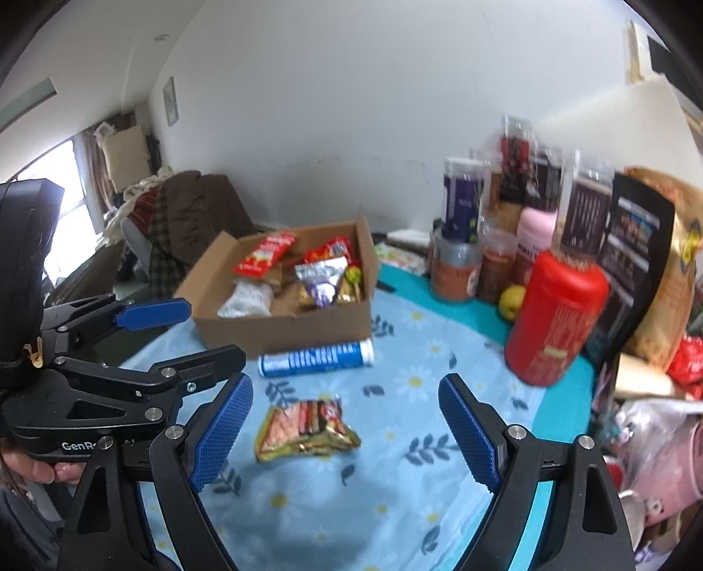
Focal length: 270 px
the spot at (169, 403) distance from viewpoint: 84 mm
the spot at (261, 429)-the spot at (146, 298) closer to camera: the spot at (261, 429)
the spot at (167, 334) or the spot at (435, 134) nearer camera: the spot at (167, 334)
